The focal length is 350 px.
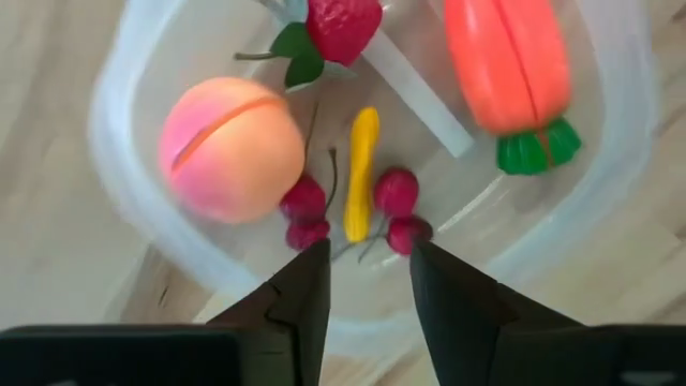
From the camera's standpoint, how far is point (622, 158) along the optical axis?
0.19m

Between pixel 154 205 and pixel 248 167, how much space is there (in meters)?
0.09

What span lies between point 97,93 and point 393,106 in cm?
12.9

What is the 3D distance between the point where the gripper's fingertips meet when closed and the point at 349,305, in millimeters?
112

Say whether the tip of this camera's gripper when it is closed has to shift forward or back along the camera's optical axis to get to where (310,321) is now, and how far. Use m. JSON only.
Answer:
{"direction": "back", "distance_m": 0.040}

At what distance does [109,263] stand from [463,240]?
19.3 centimetres

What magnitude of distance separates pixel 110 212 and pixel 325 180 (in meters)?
0.11

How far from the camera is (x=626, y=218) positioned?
0.21 m

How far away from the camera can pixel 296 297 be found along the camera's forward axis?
0.220 ft

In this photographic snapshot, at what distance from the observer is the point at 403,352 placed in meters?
0.24

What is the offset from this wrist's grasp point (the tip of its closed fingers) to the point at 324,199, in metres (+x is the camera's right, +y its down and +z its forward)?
(-0.020, -0.017, 0.046)

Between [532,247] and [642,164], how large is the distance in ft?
0.25

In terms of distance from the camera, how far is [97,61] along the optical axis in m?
0.14

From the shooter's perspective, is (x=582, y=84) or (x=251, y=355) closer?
(x=251, y=355)

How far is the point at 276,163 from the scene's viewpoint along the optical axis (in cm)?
12.3

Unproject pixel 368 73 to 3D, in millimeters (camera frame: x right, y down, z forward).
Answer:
(10, -54, 152)

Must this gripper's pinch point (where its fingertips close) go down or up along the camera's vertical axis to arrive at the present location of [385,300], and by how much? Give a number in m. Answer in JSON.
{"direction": "down", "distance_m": 0.045}

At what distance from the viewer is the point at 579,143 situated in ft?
0.44

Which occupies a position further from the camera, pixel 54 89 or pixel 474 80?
pixel 54 89

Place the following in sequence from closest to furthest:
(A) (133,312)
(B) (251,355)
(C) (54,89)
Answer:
(B) (251,355)
(C) (54,89)
(A) (133,312)

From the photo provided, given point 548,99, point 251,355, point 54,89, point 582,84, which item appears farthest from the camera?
point 582,84

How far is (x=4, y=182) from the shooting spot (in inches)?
6.19

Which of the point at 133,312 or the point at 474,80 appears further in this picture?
the point at 133,312

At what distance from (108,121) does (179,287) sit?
9.5 centimetres

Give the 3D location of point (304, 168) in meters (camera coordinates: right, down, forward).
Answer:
(-0.020, -0.013, 0.168)

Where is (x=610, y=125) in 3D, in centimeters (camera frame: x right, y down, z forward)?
(13.7, -3.6, 17.8)

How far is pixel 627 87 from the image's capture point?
17.0 cm
